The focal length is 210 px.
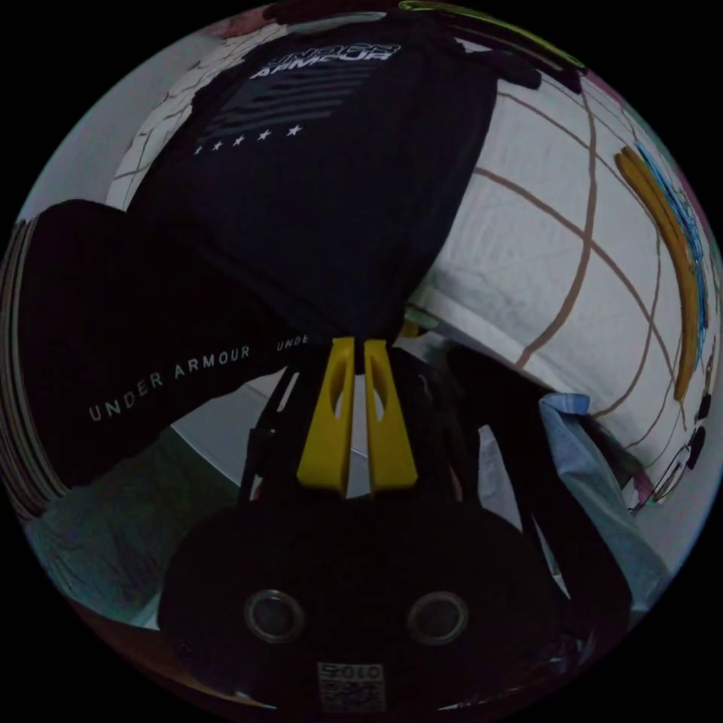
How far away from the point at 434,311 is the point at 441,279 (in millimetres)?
63

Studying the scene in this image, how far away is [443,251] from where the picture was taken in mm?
260

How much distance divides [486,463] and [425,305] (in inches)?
12.61

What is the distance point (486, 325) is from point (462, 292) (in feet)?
0.246

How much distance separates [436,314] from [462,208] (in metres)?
0.178

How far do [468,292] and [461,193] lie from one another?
5.75 inches

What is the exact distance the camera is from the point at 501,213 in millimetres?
203

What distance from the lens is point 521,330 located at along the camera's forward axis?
0.279m

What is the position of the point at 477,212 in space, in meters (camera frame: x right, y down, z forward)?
(0.161, -0.211, 0.214)

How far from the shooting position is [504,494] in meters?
0.277

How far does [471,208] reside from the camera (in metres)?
0.214

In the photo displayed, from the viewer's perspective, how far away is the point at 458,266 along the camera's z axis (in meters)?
0.263

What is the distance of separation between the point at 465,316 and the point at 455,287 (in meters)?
0.059

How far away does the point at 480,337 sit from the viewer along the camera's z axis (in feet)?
1.086

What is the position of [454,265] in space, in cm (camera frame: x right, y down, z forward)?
(13.8, -14.7, 26.4)

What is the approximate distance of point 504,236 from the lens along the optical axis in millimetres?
214

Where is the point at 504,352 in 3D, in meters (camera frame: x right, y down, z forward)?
(0.259, -0.028, 0.321)

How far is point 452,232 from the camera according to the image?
240mm

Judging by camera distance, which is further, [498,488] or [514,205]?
[498,488]
